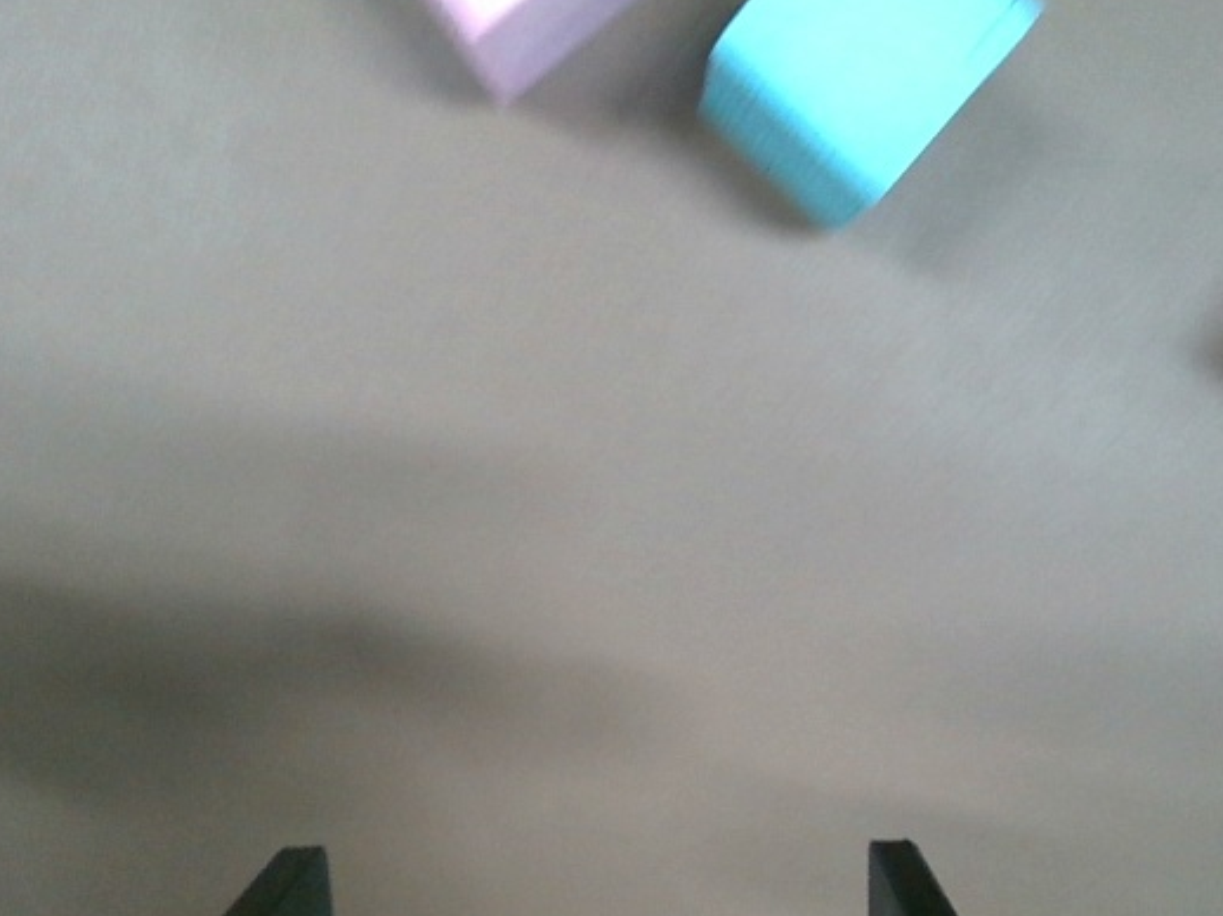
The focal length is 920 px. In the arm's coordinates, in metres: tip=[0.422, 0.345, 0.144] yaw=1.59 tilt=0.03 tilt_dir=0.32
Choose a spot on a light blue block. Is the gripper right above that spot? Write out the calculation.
Light blue block: pixel (862, 74)
Spot straight below the gripper: (621, 635)
Gap right in the picture ≈ 0.068 m
Gap up in the picture ≈ 0.164 m
Picture right, in the arm's axes = (cos(yaw), sin(yaw)) = (cos(1.59), sin(1.59)) = (-0.019, 1.000)
Picture up, in the arm's axes = (-sin(yaw), cos(yaw)) = (-1.000, -0.019)
Move = gap right × picture right + gap up × picture up = 0.068 × (-0.019, 1.000) + 0.164 × (-1.000, -0.019) = (-0.165, 0.065) m
New position = tip + move = (0.422, 0.345) + (-0.165, 0.065) = (0.257, 0.410) m
Distance to move = √((-0.165)² + 0.065²) = 0.177 m
Lined up (within 0.02 m)? 0.177 ≥ 0.02, so no
